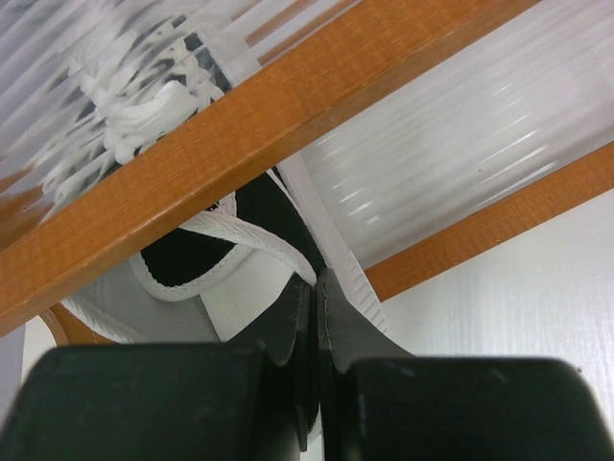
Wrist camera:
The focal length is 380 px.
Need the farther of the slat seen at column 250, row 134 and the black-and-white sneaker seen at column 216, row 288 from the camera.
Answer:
The black-and-white sneaker.
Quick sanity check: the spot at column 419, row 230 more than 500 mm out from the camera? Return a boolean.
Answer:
False
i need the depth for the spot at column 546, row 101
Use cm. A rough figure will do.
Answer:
20 cm.
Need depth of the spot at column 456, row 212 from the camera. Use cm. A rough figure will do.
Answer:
21 cm.
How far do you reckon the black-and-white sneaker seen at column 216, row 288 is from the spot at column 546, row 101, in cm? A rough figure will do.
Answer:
20 cm.
